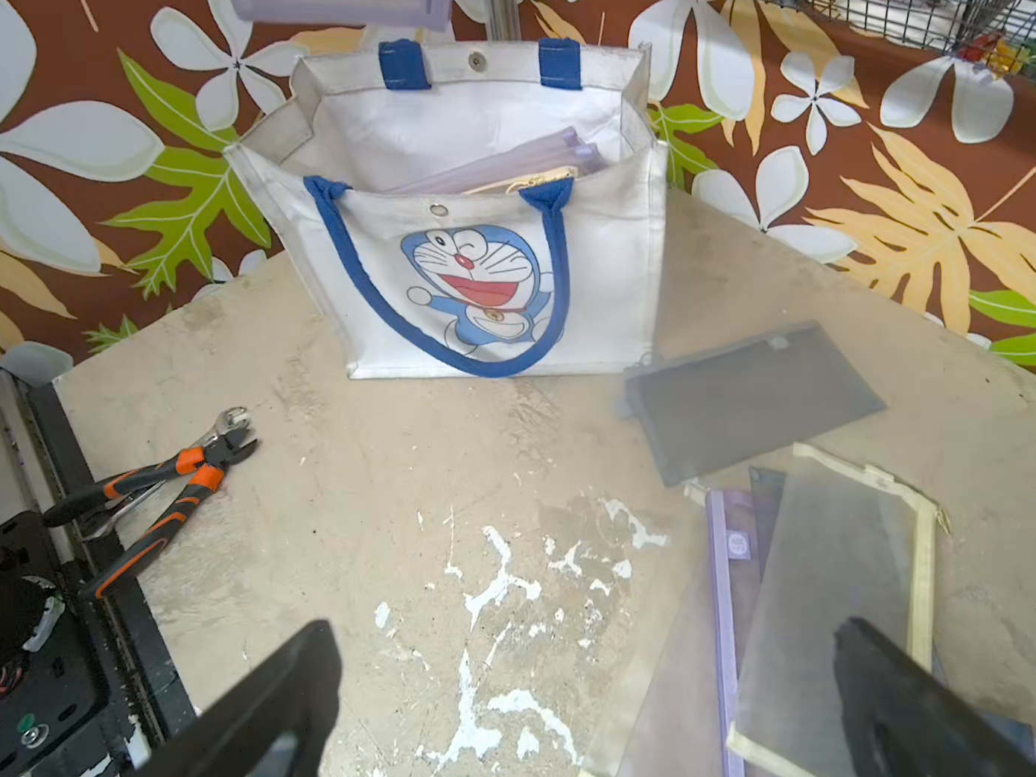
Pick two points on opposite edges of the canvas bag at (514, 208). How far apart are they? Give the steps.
Real size ≈ 29.9 cm
Edges: (261, 208), (663, 208)
Apparent size = 663 − 261 = 402 px
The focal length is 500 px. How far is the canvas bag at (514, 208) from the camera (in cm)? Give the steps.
Distance = focal length × real size ÷ apparent size = 500 × 29.9 ÷ 402 = 37.2 cm
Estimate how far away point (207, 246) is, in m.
0.632
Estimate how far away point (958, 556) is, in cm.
40.6
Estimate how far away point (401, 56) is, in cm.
44.0
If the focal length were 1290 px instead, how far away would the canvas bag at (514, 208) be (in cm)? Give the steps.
Distance = focal length × real size ÷ apparent size = 1290 × 29.9 ÷ 402 = 95.9 cm
